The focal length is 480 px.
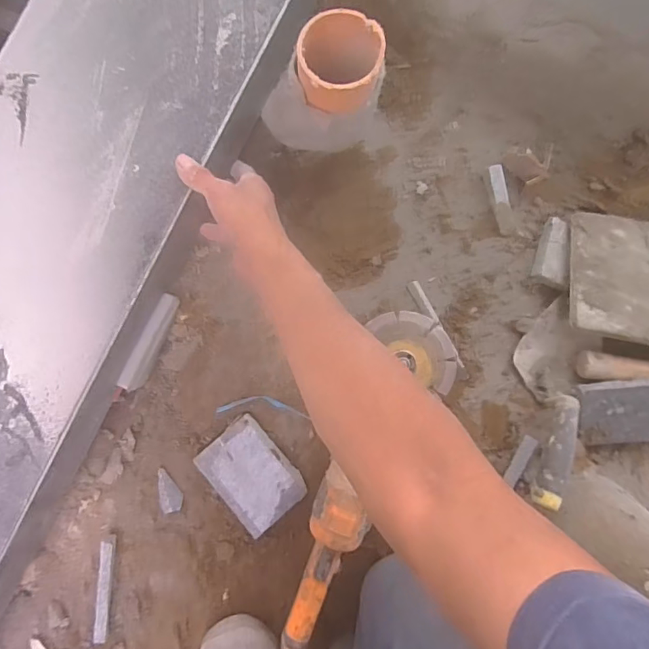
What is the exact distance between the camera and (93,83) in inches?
18.84

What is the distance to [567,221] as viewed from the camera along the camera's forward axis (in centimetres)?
60.3

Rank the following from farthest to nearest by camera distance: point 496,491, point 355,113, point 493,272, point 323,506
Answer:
1. point 493,272
2. point 323,506
3. point 355,113
4. point 496,491

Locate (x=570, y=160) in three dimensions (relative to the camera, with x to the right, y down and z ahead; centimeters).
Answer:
(32.2, -21.5, 61.7)

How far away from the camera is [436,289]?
1.959 feet

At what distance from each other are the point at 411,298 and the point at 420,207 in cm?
11.9

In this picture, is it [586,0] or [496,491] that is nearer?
[496,491]

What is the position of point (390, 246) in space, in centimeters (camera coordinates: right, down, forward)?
(8.3, -9.9, 60.2)

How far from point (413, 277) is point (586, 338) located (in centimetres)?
22.9

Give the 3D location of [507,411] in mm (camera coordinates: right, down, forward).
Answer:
(219, 104, 577)

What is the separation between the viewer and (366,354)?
1.183 feet

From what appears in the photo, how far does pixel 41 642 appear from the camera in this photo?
1.902ft

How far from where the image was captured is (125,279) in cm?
48.5

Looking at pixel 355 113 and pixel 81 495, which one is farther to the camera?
pixel 81 495

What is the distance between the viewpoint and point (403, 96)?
599 millimetres

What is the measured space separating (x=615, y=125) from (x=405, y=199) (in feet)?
0.94

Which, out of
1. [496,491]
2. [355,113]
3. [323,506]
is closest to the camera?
[496,491]

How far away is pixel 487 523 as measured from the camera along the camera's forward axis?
0.26 m

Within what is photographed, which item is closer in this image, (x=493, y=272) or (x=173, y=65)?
(x=173, y=65)

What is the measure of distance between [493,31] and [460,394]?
0.45 m

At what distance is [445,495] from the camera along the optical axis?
0.972ft

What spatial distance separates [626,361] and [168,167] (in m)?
0.58

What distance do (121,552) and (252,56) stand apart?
583 mm
